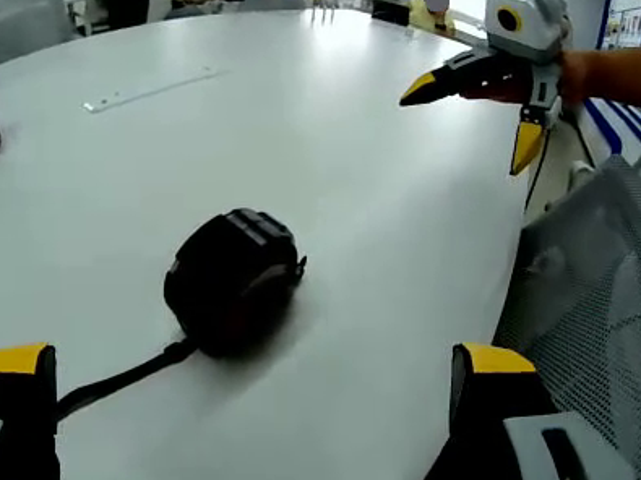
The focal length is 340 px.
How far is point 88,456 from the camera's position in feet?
0.48

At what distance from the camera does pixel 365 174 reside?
41.8 centimetres

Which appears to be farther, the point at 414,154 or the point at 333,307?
the point at 414,154

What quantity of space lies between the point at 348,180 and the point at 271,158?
9.7 centimetres

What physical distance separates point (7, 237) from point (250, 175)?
0.28 metres

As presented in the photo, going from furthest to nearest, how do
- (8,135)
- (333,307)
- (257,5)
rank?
(257,5), (8,135), (333,307)

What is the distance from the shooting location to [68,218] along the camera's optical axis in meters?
0.27

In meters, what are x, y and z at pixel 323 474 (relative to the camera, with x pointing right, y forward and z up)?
(0.009, 0.182, -0.150)

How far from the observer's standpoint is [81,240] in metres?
0.26

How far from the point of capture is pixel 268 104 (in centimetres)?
52.4

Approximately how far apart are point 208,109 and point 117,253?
30.8 cm

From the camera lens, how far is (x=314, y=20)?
4.196 ft

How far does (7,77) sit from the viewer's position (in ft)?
1.63

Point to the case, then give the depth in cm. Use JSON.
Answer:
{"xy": [234, 274], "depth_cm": 17.8}

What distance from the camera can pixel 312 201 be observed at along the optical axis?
1.184 ft

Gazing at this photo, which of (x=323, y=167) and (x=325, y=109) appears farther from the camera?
(x=325, y=109)

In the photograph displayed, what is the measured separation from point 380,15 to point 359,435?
86.28 inches

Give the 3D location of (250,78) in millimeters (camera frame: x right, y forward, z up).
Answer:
(-130, 603, 312)
